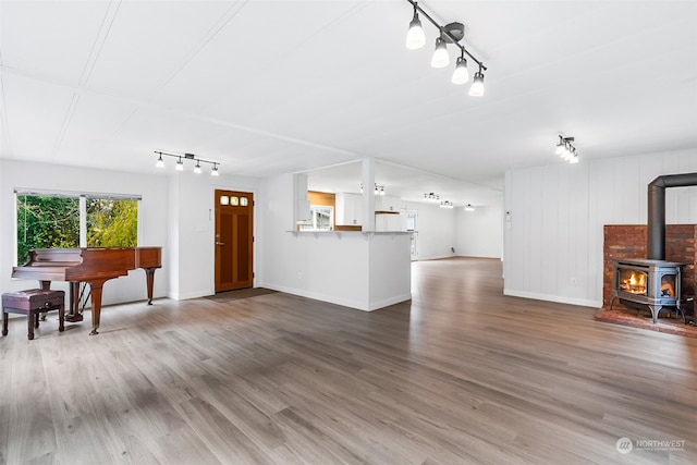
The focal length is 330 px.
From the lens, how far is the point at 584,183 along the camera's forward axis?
5301mm

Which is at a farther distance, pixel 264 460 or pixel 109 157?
pixel 109 157

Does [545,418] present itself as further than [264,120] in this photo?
No

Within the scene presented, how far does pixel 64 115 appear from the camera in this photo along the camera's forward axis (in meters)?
3.07

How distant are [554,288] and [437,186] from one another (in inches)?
145

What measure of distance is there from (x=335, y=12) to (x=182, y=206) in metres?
5.26

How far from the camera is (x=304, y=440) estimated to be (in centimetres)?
193

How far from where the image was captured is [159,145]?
4.15 metres

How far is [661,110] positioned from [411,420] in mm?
3496

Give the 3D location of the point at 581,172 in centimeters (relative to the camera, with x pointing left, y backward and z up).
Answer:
(-378, -533, 97)

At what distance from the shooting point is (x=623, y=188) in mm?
4953

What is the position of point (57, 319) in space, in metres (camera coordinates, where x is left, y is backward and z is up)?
(4.06, -4.57, -1.22)

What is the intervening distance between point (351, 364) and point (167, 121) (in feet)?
9.72

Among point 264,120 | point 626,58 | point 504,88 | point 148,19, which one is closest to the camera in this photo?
point 148,19

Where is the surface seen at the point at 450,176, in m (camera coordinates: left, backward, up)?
(-2.11, -6.79, 1.15)

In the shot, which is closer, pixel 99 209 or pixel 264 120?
pixel 264 120

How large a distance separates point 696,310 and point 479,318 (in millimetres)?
2459

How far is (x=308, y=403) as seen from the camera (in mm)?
2340

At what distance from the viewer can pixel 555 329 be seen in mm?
4035

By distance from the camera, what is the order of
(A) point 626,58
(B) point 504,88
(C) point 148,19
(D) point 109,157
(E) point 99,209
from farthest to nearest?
(E) point 99,209, (D) point 109,157, (B) point 504,88, (A) point 626,58, (C) point 148,19

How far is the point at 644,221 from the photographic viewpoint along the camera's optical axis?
480 centimetres

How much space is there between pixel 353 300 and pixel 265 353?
217cm

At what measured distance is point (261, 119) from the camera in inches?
128
